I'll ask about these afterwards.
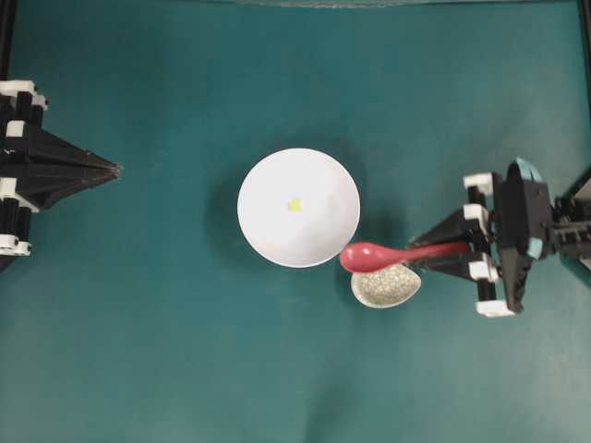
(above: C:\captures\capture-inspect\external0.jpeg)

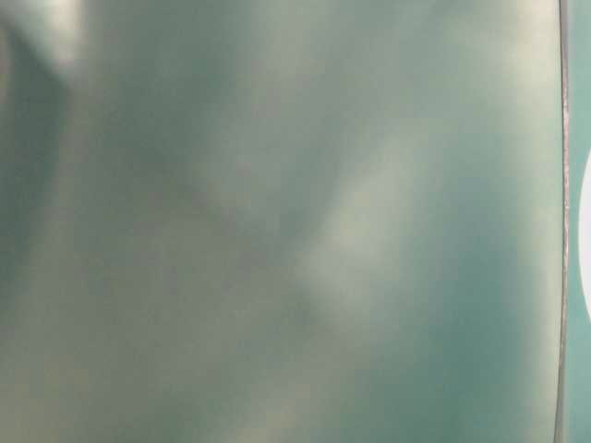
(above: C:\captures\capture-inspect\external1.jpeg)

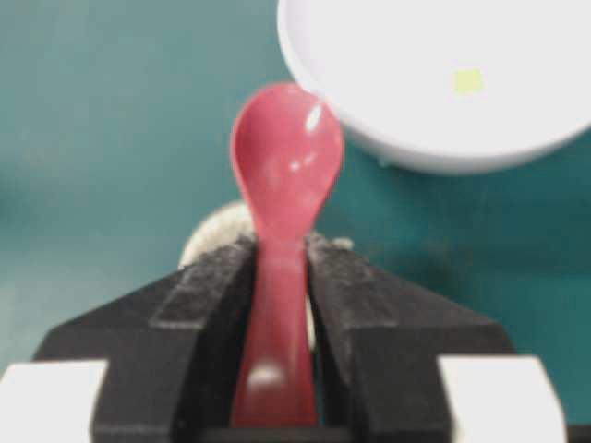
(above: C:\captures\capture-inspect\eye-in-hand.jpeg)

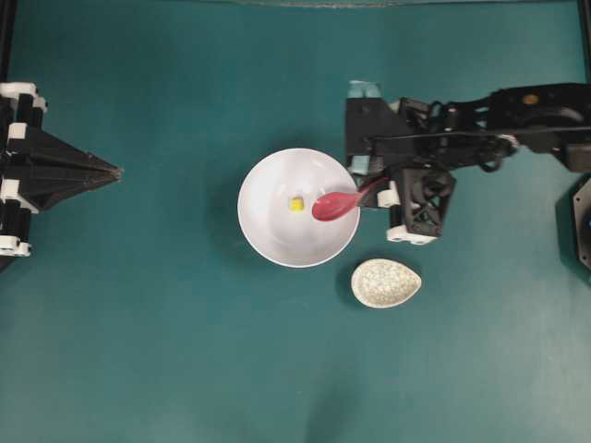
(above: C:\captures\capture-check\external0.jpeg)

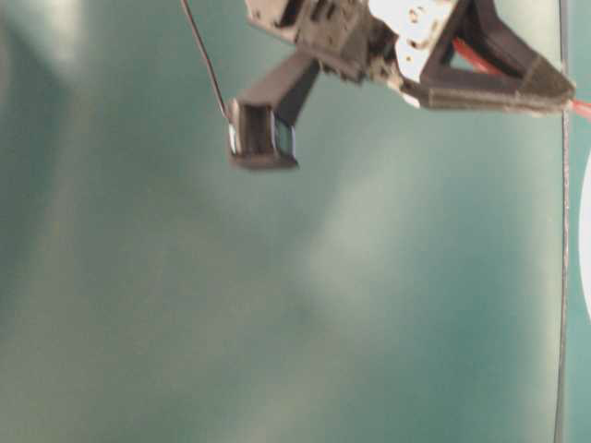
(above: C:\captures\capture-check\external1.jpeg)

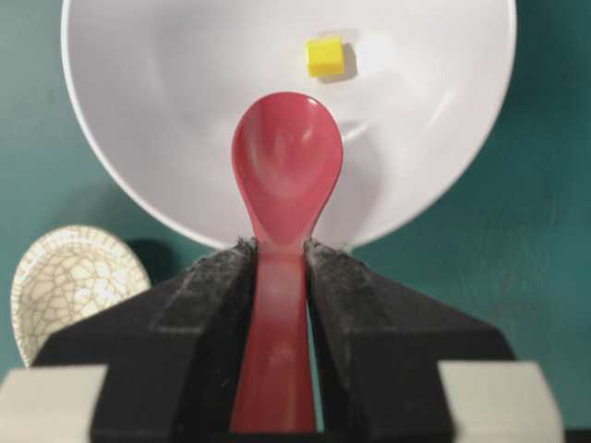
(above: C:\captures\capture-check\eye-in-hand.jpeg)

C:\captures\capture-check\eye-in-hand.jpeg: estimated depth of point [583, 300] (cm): 26.7
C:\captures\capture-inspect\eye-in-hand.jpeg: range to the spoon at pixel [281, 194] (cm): 19.2
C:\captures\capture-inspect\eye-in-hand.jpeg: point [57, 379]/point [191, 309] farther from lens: point [191, 309]
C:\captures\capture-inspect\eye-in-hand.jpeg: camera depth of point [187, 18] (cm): 36.5
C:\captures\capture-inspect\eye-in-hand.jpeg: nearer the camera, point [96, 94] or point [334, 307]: point [334, 307]
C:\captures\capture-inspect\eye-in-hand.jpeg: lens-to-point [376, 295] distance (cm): 10.2
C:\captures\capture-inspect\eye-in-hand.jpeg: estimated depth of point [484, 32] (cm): 31.4
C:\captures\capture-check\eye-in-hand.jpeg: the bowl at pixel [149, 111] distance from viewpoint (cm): 22.8
